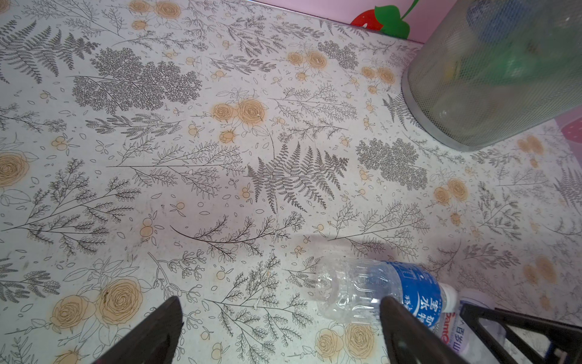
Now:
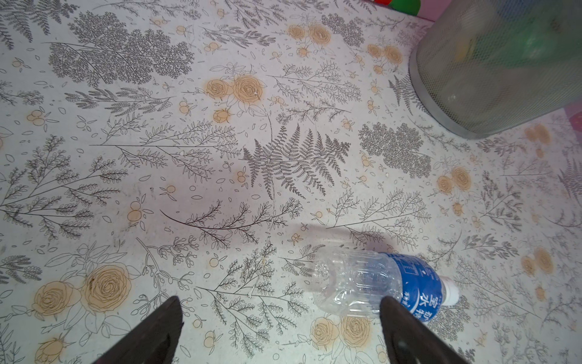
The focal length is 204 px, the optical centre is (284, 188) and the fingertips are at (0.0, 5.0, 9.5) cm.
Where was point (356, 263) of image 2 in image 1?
[357, 269]
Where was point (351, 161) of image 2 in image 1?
[350, 175]
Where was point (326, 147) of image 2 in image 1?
[326, 163]
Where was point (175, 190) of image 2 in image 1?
[185, 207]
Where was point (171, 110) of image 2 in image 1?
[181, 133]
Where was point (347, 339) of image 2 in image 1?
[352, 351]
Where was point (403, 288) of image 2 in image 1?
[403, 291]
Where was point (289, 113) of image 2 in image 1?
[290, 132]
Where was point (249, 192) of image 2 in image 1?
[253, 207]
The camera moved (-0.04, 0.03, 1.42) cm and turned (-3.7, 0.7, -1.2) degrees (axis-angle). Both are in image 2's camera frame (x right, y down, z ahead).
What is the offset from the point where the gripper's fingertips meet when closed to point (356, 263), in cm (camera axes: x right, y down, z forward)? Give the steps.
Same point in image 1: (357, 269)
Lens distortion: small
Corrected for the turn = (357, 269) rotated by (3.7, -0.7, 1.2) degrees = (351, 255)
Shift in y = 255 − 263 = -8 px, too small to triangulate
Depth ≈ 19.6 cm
Right of the camera ≈ 7.0 cm
Down from the camera ≈ 6.8 cm
From the fingertips = (right, down, depth) − fingertips = (7.0, 6.8, 19.6) − (0.0, 5.0, 9.5) = (7.0, 1.8, 10.1) cm
Between the fingers? no
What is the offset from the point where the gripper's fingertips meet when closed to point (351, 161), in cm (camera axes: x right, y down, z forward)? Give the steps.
Same point in image 1: (350, 175)
Lens distortion: small
Corrected for the turn = (350, 175) rotated by (3.7, -0.7, 1.2) degrees = (348, 163)
Shift in x = 348 − 351 = -3 px, too small to triangulate
Depth ≈ 28.9 cm
Right of the camera ≈ 9.6 cm
Down from the camera ≈ -3.6 cm
From the fingertips = (right, down, depth) − fingertips = (9.6, -3.6, 28.9) − (0.0, 5.0, 9.5) = (9.6, -8.6, 19.4) cm
Between the fingers? no
